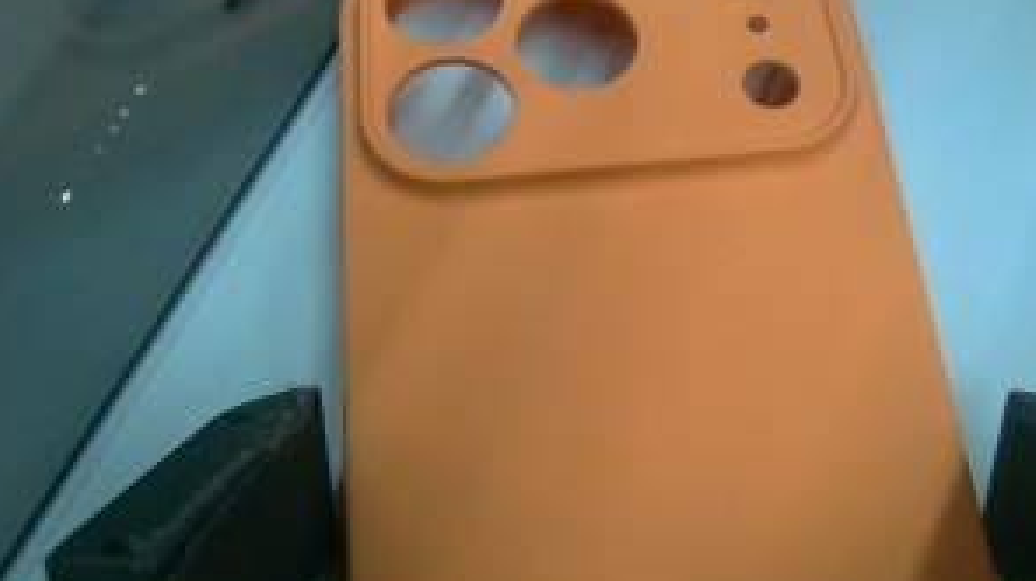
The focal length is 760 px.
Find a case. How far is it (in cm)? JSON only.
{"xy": [638, 449], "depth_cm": 8.5}
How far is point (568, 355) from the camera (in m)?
0.088
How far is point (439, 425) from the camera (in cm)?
8.6
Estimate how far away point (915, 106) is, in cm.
11.8
